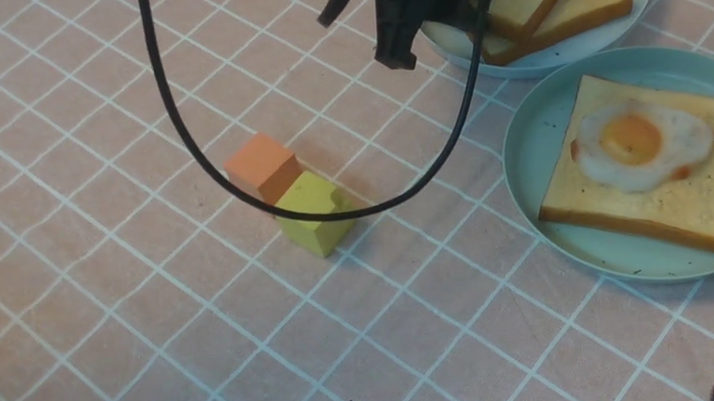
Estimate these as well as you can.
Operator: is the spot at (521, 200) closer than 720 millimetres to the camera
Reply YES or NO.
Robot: YES.
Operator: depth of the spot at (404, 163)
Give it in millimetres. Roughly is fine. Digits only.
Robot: 594
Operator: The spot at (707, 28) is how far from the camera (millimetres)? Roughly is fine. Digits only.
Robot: 616
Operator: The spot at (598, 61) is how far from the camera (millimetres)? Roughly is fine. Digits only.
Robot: 593
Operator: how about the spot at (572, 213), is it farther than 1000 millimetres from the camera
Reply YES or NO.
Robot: NO.
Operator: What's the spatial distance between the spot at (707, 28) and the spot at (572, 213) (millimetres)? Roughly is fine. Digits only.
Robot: 206
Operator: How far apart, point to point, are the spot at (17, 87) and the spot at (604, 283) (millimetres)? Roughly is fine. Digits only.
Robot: 487
